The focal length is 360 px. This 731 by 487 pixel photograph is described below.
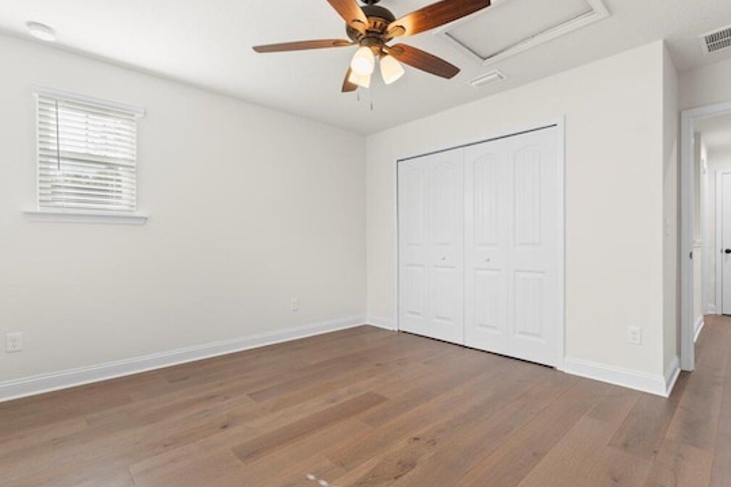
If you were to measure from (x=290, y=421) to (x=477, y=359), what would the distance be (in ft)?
6.28

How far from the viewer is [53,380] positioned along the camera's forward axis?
9.11 feet

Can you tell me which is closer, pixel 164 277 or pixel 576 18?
pixel 576 18

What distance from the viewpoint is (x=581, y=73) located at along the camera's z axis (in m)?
2.94

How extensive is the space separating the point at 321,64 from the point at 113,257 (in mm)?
2347

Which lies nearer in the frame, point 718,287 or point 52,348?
point 52,348

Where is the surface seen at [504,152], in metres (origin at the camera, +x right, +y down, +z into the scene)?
(1.37, -0.89, 3.50)

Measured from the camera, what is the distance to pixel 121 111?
3086 millimetres

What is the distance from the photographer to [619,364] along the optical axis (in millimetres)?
2710

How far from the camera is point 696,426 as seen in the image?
80.9 inches

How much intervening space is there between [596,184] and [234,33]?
298 cm

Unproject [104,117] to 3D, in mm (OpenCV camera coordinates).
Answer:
(-2120, -1030, 3016)

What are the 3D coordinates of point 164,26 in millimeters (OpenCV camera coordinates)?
(-1358, -1471, 2499)

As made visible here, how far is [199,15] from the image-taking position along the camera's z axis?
2372mm

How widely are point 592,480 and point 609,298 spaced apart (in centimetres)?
162

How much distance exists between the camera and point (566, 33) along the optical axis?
246cm

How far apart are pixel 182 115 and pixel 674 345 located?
4777mm

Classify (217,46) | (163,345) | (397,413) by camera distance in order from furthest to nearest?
(163,345) > (217,46) > (397,413)

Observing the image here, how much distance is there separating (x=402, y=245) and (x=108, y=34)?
337 centimetres

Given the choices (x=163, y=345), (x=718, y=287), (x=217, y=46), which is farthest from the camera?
(x=718, y=287)

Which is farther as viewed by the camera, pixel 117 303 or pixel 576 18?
pixel 117 303

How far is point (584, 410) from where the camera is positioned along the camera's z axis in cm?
229

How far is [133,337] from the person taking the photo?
3144 millimetres
